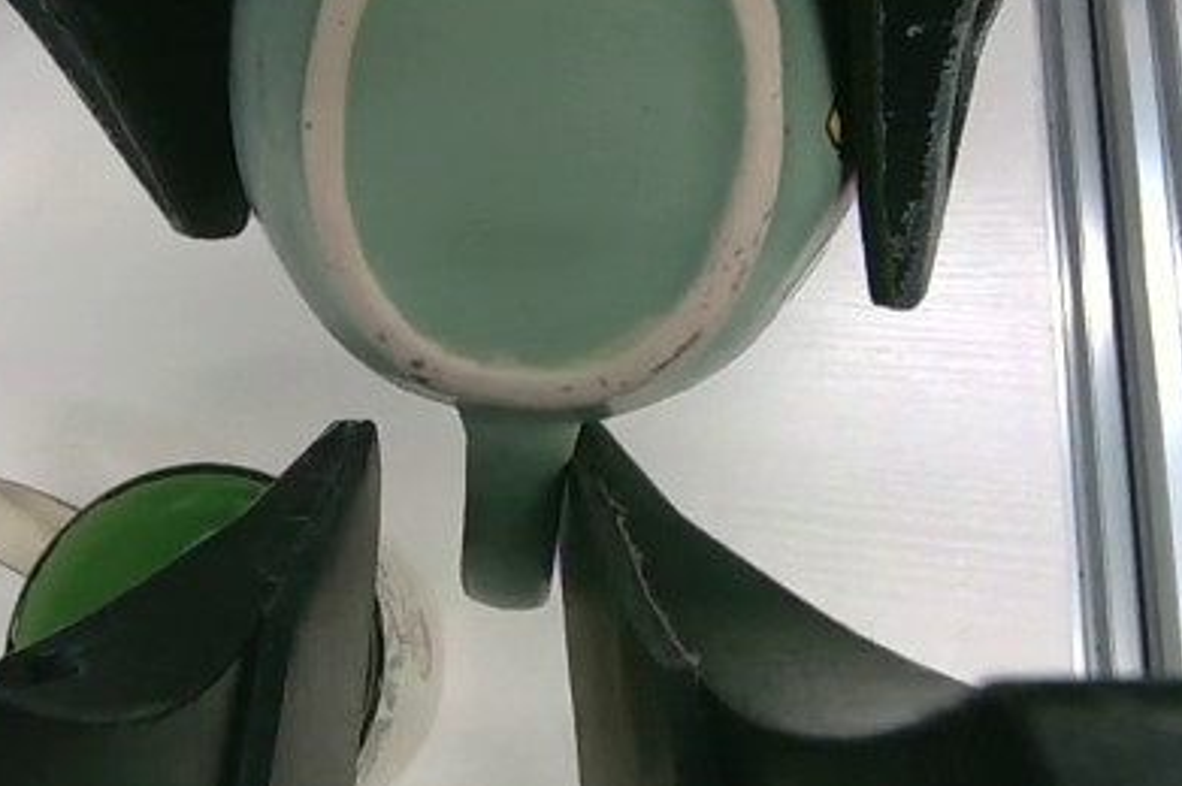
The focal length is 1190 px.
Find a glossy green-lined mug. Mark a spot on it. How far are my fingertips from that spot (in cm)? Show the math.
Where the fingertips would meet: pixel (464, 453), depth ≈ 14.9 cm
Glossy green-lined mug: pixel (539, 25), depth ≈ 9.9 cm
Ahead = object depth − fingertip depth = 9.9 − 14.9 = -5.0 cm
Right of the fingertips ≈ 0.6 cm
Down from the fingertips ≈ -4.2 cm
Straight-line distance = √(ahead² + right² + down²) = √((-5.0)² + 0.6² + (-4.2)²) = 6.6 cm
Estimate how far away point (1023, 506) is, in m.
0.39
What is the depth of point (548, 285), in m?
0.11
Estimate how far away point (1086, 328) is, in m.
0.41
